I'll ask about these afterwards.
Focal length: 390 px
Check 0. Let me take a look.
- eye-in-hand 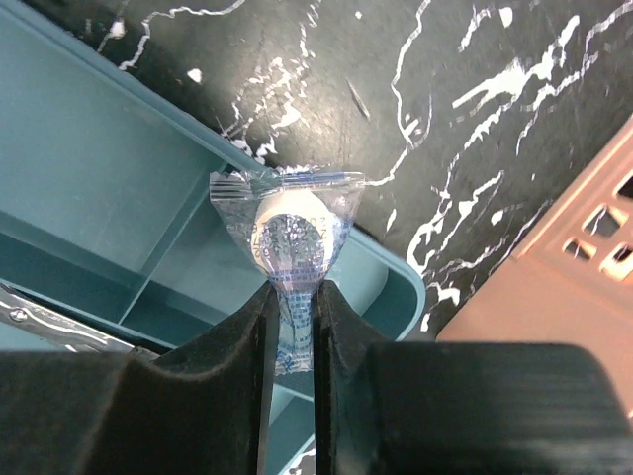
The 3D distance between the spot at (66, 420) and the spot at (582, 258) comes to 21.0 cm.
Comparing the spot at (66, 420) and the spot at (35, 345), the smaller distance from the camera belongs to the spot at (66, 420).
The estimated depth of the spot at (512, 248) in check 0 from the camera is 21.0 cm.
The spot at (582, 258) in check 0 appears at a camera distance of 18.2 cm.
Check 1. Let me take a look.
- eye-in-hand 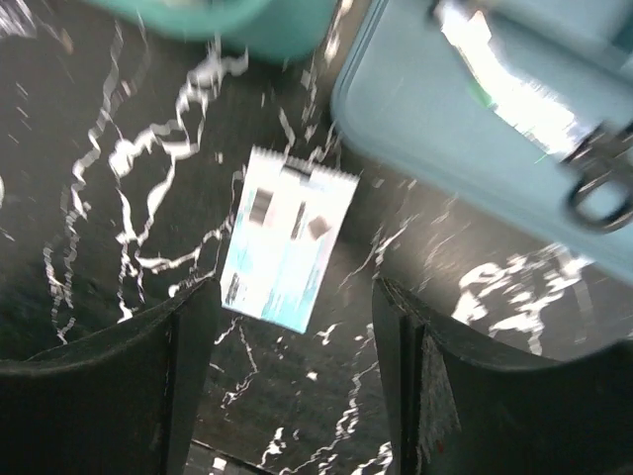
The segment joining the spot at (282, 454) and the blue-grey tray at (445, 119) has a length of 25.4 cm.
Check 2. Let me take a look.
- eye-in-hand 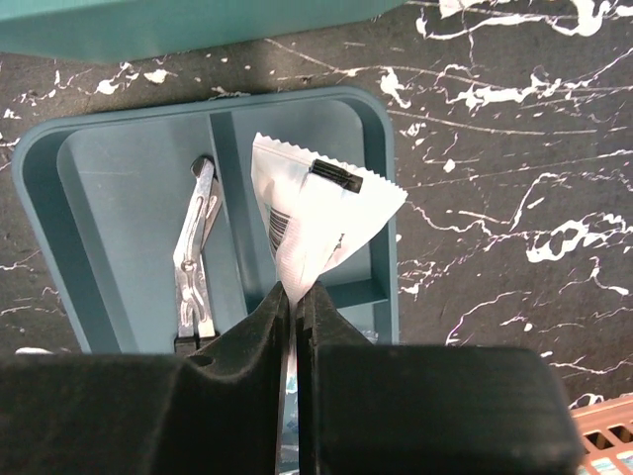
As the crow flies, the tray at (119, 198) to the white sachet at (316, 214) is 11.6 cm.
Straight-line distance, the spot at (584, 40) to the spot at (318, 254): 19.4 cm.
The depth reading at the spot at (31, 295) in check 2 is 19.5 cm.
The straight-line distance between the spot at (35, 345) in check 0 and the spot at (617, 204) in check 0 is 26.8 cm.
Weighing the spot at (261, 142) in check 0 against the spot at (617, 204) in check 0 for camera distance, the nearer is the spot at (261, 142) in check 0.
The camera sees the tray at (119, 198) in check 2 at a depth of 18.7 cm.
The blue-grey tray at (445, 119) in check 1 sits 19.7 cm from the camera.
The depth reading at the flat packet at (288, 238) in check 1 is 22.7 cm.
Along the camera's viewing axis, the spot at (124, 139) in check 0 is 13.9 cm out.
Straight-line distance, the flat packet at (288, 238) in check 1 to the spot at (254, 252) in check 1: 2.3 cm.
